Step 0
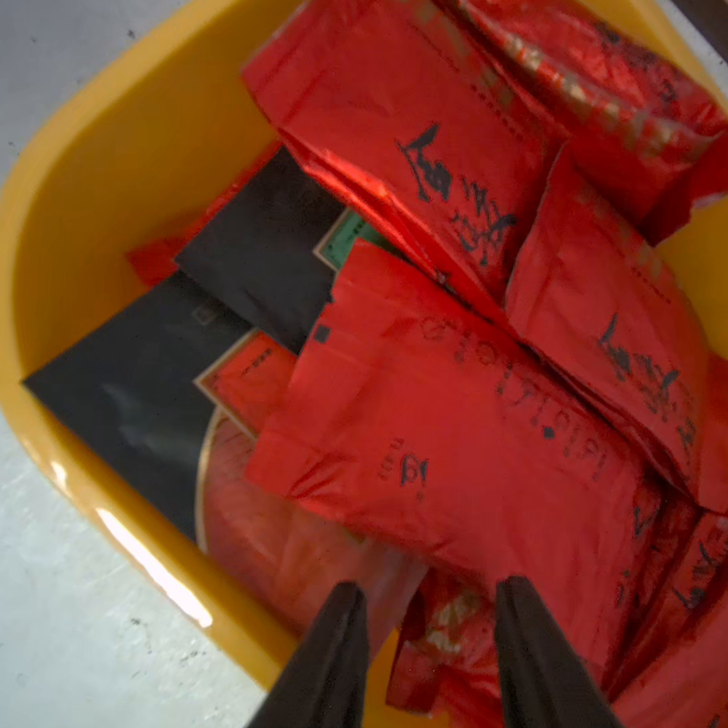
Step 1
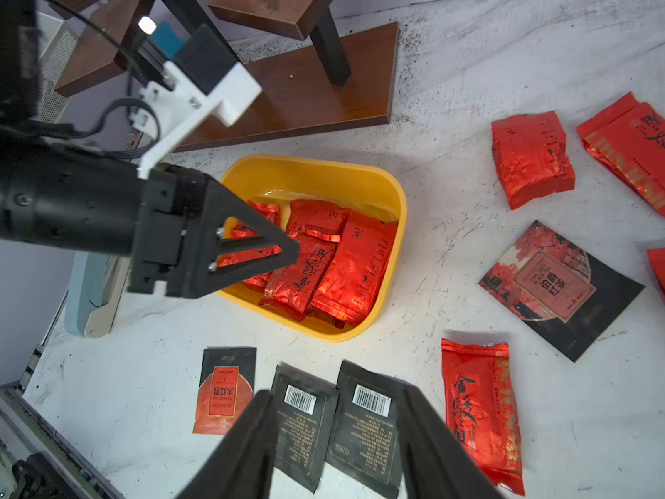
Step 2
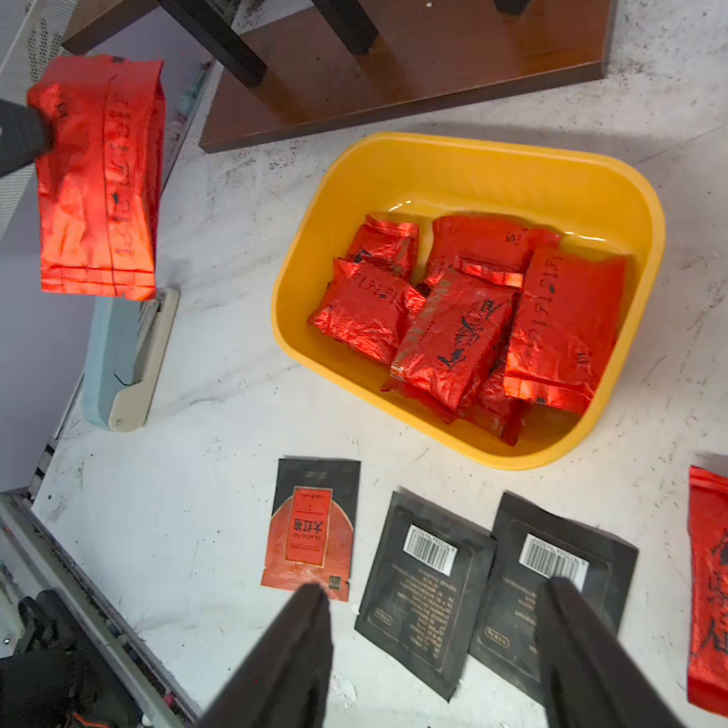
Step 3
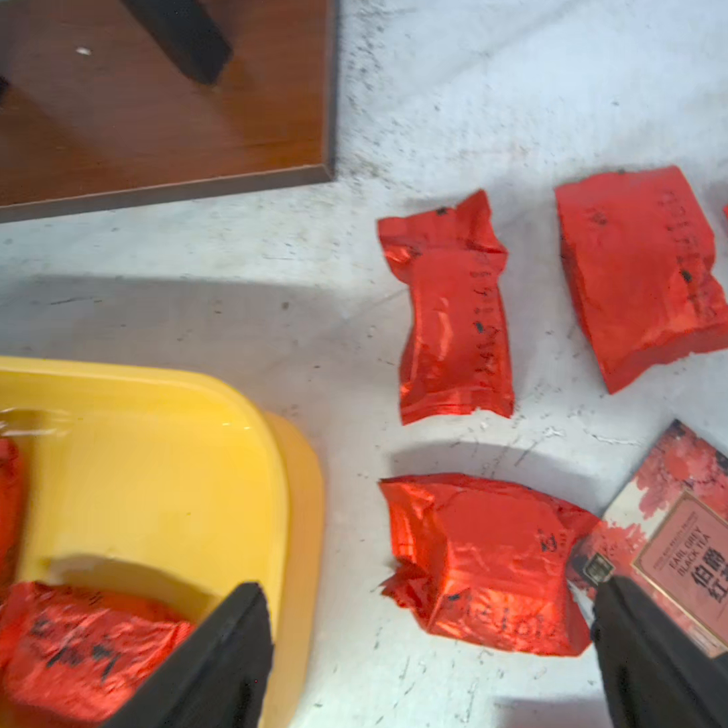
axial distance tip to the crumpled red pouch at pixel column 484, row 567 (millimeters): 62
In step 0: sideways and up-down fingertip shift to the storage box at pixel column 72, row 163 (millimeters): left: 70, then up: 78
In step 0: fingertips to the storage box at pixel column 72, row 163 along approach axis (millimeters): 30
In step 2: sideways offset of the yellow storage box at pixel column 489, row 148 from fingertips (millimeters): right: 34
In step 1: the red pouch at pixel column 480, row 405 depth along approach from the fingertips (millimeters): 88
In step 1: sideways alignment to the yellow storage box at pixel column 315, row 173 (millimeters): left: 24
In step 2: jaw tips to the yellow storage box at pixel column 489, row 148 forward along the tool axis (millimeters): 231
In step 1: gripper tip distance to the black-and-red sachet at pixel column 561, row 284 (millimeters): 250
